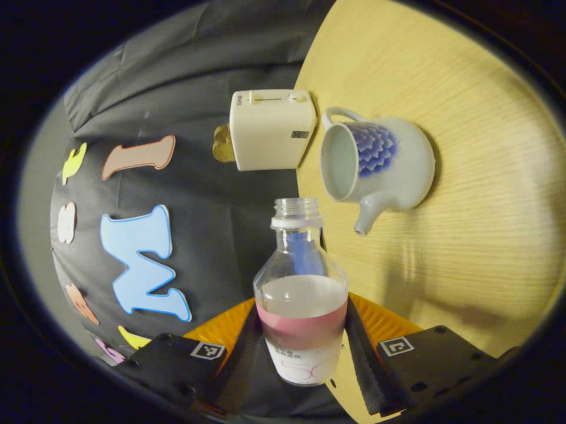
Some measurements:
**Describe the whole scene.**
A gripper holds an open clear bottle in front of a light wood surface and a dark cloth. A white toaster-like box and a pale teapot with a blue pattern are further up. Colourful letters and small shapes lie along the left side.

**How far is the spot at column 344, row 223 beyond the teapot at column 376, row 162 as seen from the camera?**
approximately 7.7 in

**is the toaster at column 271, row 128 closer than 20 in to the camera
Write 1 for yes and 0 for no.**
1

**please estimate depth for the spot at column 321, row 284**
approximately 3.8 in

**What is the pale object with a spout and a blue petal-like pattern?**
A teapot

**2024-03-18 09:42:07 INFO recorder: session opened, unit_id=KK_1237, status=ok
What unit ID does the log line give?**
KK_1237

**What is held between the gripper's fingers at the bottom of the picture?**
A clear plastic bottle

